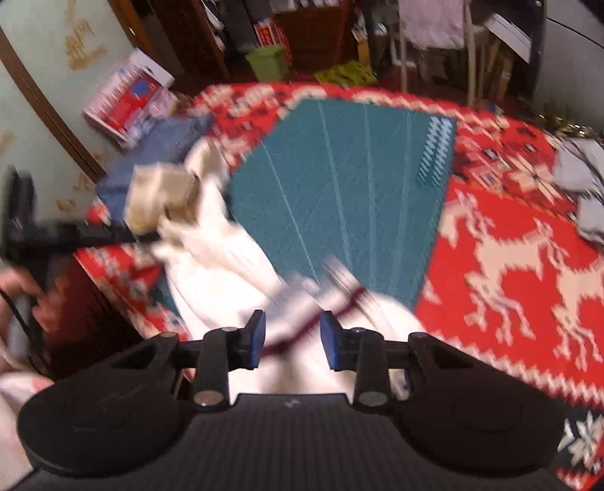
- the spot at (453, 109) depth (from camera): 39 cm
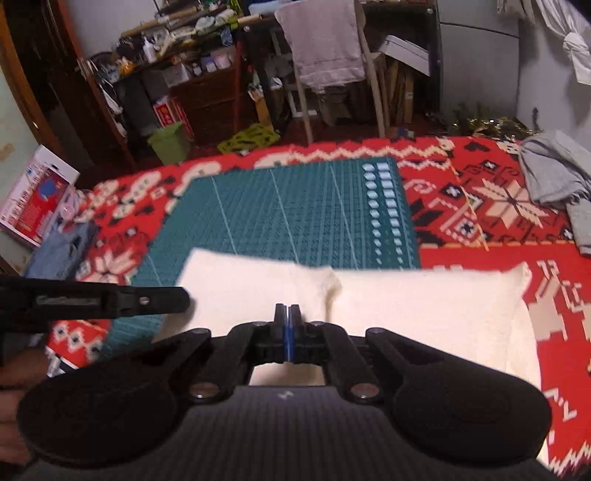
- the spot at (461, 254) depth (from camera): 21 cm
